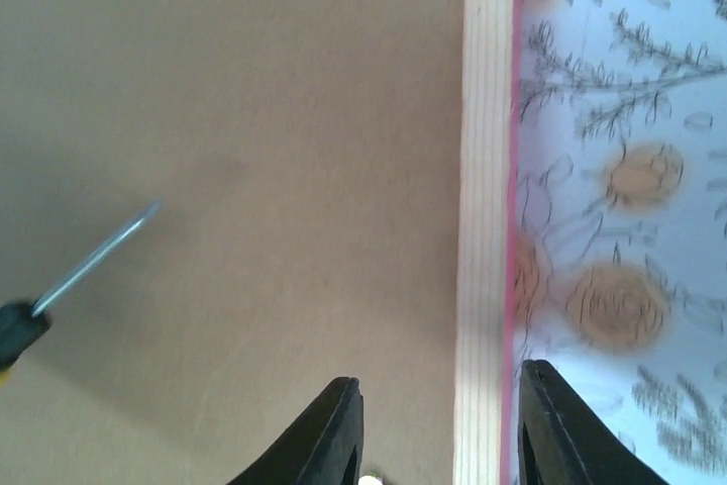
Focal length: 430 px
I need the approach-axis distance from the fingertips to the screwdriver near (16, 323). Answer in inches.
1.1 inches

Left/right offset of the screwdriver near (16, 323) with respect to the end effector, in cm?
11.9 centimetres left

